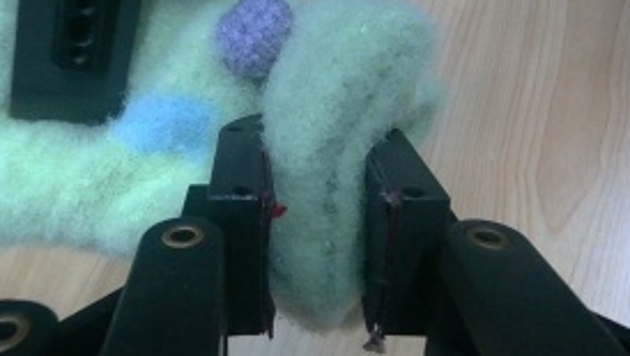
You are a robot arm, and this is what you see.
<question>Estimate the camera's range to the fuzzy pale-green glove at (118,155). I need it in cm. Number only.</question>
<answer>9.0</answer>
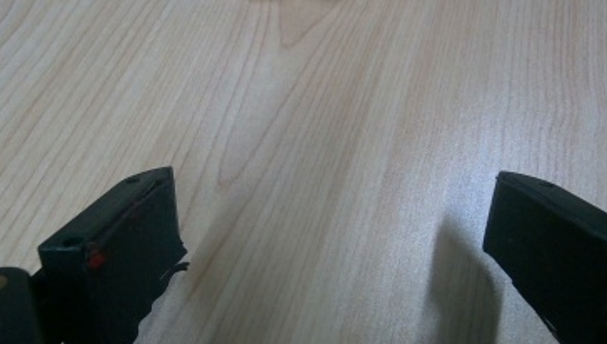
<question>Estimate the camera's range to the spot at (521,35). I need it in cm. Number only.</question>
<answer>13.8</answer>
